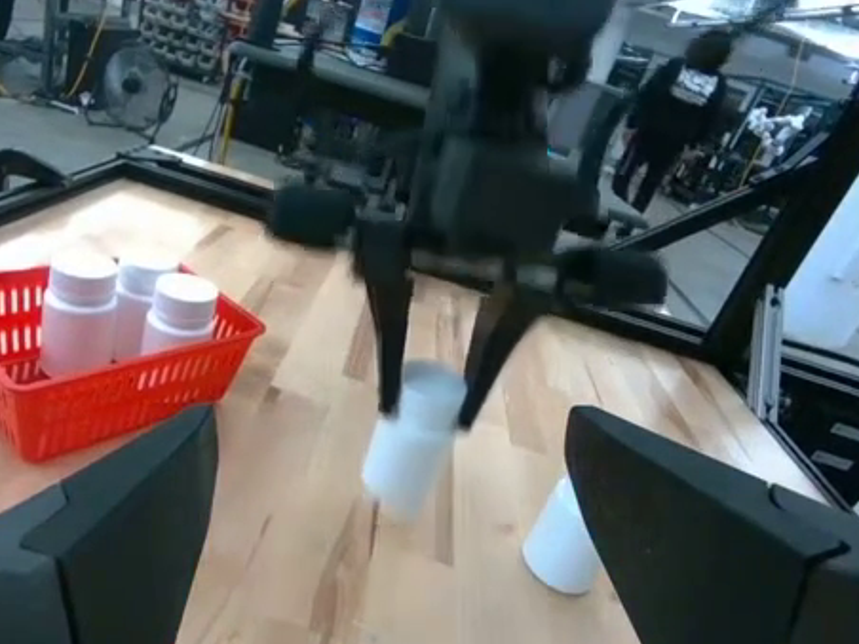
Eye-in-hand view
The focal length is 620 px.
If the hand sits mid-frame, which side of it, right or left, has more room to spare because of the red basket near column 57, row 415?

right

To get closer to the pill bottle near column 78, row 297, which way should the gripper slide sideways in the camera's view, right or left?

left

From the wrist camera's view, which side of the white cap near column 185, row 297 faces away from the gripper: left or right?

left

